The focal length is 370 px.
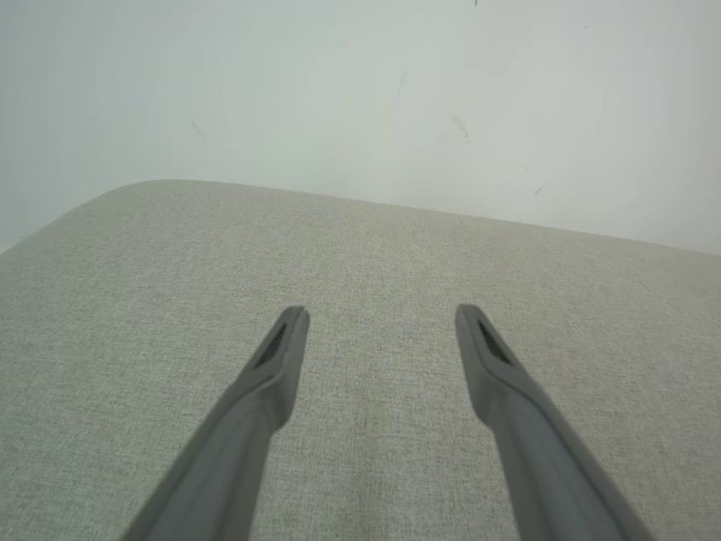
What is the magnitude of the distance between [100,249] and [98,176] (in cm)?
45.7

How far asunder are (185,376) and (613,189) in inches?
27.66

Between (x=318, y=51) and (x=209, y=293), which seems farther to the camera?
(x=318, y=51)

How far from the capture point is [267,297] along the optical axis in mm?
266

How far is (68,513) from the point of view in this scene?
152mm

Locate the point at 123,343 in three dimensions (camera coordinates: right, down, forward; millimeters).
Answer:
(-141, 43, 222)

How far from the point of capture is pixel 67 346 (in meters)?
0.218

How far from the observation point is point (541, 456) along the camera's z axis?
2.39 inches

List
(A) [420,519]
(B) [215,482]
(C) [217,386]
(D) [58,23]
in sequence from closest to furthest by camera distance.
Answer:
(B) [215,482] < (A) [420,519] < (C) [217,386] < (D) [58,23]

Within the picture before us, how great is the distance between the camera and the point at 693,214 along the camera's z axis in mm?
631

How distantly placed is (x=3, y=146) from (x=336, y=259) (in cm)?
72.6

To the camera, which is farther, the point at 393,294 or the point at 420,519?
the point at 393,294

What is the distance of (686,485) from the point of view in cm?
18.5

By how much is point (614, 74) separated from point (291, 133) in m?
0.507

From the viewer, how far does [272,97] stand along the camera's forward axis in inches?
22.36

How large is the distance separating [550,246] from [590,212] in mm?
345

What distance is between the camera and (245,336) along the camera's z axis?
0.769ft

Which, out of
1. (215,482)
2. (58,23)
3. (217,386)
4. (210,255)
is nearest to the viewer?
(215,482)

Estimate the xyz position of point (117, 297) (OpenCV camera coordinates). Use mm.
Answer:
(-166, 19, 255)

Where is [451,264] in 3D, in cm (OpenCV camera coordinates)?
(8.1, -0.5, 32.6)

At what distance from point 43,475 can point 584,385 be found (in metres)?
0.289

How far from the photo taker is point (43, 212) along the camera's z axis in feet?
2.325

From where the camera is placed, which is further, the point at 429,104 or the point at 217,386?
the point at 429,104
